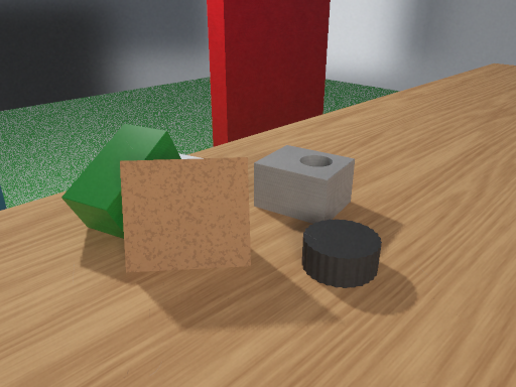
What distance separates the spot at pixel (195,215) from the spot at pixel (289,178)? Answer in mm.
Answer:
97
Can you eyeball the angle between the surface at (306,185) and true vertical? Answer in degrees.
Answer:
0
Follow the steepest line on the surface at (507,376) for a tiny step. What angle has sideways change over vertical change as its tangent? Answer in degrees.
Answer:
90
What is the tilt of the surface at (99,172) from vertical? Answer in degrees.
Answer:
62
